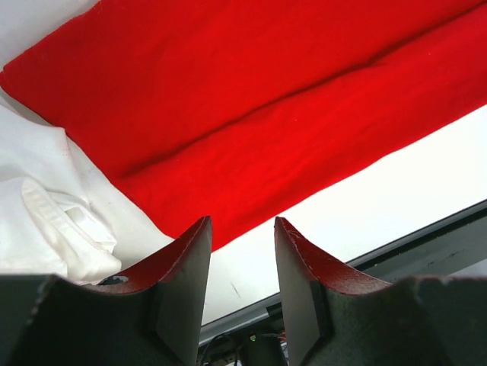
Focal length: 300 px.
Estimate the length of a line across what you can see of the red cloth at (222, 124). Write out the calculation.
Physical span ≈ 31.7 cm
Opposite edges: (53, 124), (447, 124)
Span in pixels = 447 − 53 = 394 px
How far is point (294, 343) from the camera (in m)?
0.086
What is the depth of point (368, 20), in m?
0.199
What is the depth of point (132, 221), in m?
0.253
